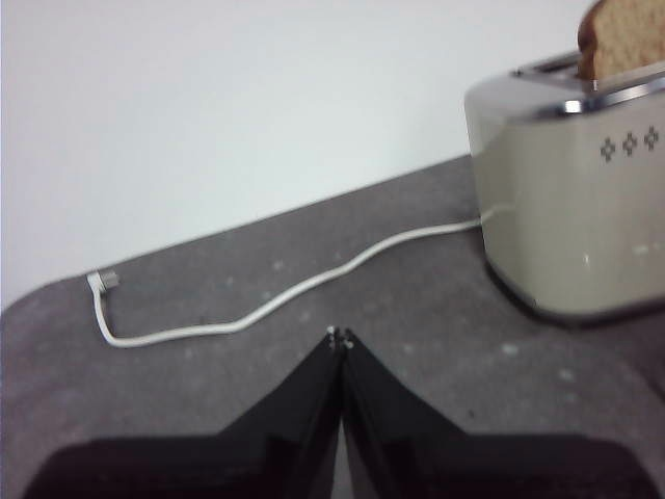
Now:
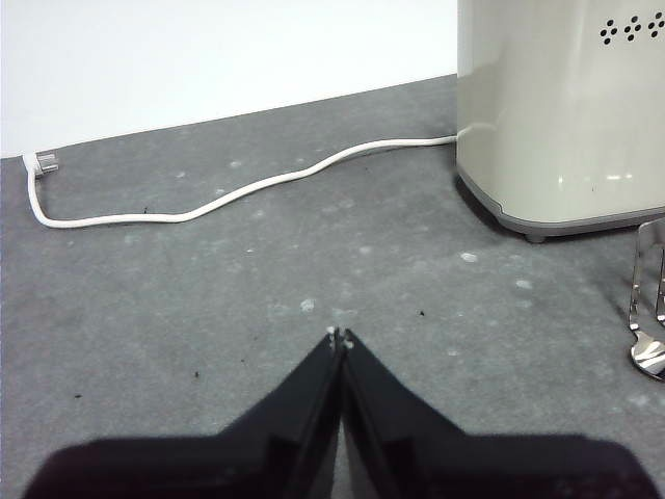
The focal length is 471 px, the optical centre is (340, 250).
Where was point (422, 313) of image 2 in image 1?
[471, 414]
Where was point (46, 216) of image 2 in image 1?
[113, 335]
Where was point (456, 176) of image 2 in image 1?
[487, 263]
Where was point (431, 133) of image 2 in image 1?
[458, 217]
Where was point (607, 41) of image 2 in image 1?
[607, 153]
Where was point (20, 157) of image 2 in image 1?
[84, 276]
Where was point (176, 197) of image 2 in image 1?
[227, 305]
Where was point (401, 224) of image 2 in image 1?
[440, 317]
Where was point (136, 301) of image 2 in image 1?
[202, 418]
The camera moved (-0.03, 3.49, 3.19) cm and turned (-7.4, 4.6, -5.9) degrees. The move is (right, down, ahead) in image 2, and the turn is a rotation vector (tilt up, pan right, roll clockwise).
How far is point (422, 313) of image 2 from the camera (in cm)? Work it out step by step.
Same point in image 1: (471, 414)
Lens distortion: small
With the camera's turn undone = (471, 414) rotated by (7.4, -4.6, 5.9) degrees = (414, 356)
Parallax in y = 356 - 313 = 43 px
Pixels from centre = 356 - 250 = 106 px
Depth = (focal length × move down - pixels from centre × move ahead) / parallax = (471 × 3.49 - 106 × 3.19) / 43 = (1643.79 - 338.14) / 43 = 1305.65 / 43 = 30.4 cm
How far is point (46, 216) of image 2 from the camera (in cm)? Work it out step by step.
Same point in image 1: (113, 335)
Lens distortion: small
With the camera's turn undone = (113, 335) rotated by (7.4, -4.6, 5.9) degrees = (63, 249)
Parallax in y = 249 - 216 = 33 px
Pixels from centre = 249 - 250 = -1 px
Depth = (focal length × move down - pixels from centre × move ahead) / parallax = (471 × 3.49 - (-1) × 3.19) / 33 = (1643.79 - (-3.19)) / 33 = 1646.98 / 33 = 49.9 cm
